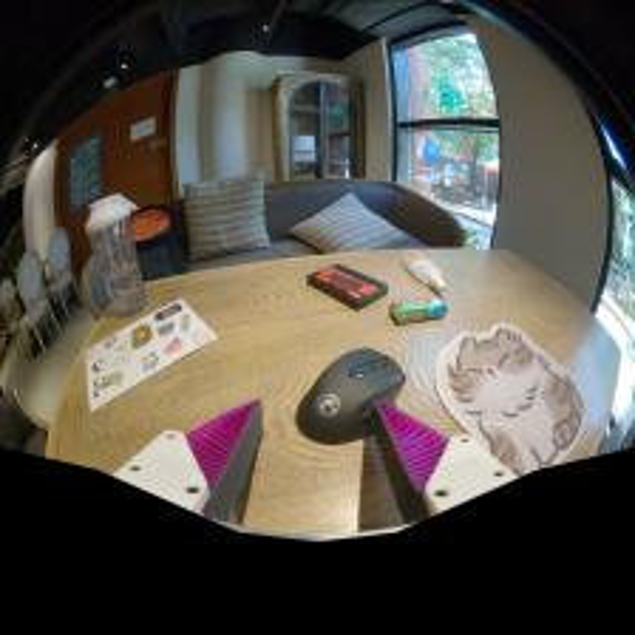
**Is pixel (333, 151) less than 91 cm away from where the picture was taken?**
no

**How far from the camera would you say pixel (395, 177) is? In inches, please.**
72 in

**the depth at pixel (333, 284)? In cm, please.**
40 cm

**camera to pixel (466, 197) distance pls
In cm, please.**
135 cm

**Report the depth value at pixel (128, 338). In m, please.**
0.31 m

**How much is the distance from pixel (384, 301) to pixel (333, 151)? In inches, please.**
95 in

